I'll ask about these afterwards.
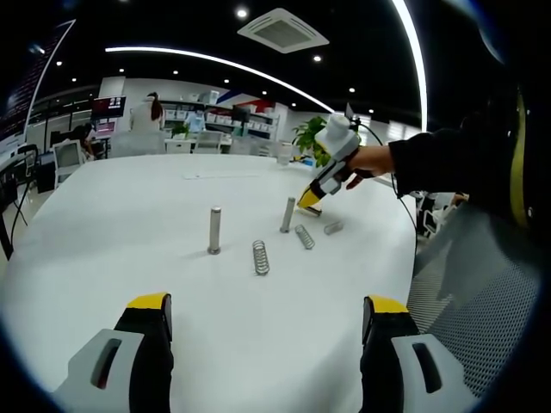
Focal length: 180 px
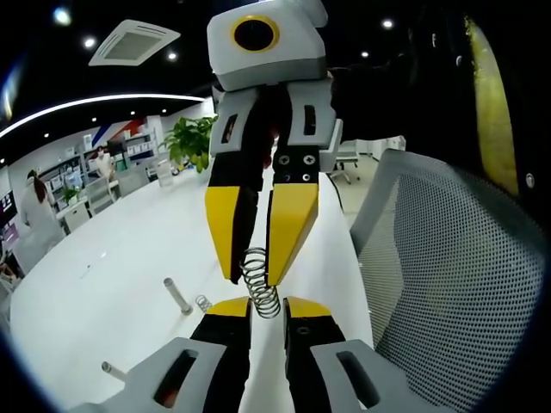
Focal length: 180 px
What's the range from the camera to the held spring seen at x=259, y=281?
87 mm

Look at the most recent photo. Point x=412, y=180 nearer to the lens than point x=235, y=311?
no

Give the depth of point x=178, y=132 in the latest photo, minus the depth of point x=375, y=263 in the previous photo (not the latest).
403 mm

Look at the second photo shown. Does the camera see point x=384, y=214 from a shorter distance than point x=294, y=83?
no

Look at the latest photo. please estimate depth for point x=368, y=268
251 mm

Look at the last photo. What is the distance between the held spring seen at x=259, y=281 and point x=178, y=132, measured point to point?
794 mm

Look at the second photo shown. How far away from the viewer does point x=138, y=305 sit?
194 mm

